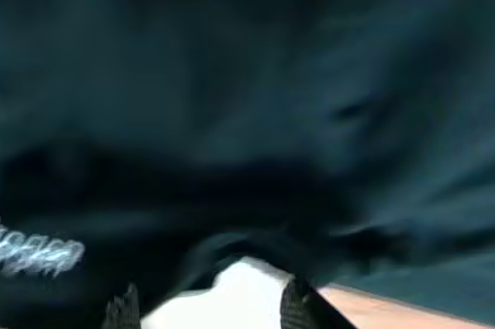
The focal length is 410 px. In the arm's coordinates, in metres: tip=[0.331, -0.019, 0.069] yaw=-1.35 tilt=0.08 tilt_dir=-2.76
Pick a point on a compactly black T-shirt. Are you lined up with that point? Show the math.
Compactly black T-shirt: pixel (150, 103)
Spot straight below the gripper: (206, 141)
Gap right in the image ≈ -0.021 m
Gap up in the image ≈ 0.017 m
Image right, in the arm's axes = (cos(yaw), sin(yaw)) = (cos(-1.35), sin(-1.35)) = (0.219, -0.976)
Image up, in the arm's axes = (-sin(yaw), cos(yaw)) = (0.976, 0.219)
Move = gap right × image right + gap up × image up = -0.021 × (0.219, -0.976) + 0.017 × (0.976, 0.219) = (0.012, 0.024) m
Target = tip + move = (0.331, -0.019) + (0.012, 0.024) = (0.343, 0.005) m
Length of the move = √(0.012² + 0.024²) = 0.027 m
Lined up (within 0.02 m)? 0.027 ≥ 0.02, so no
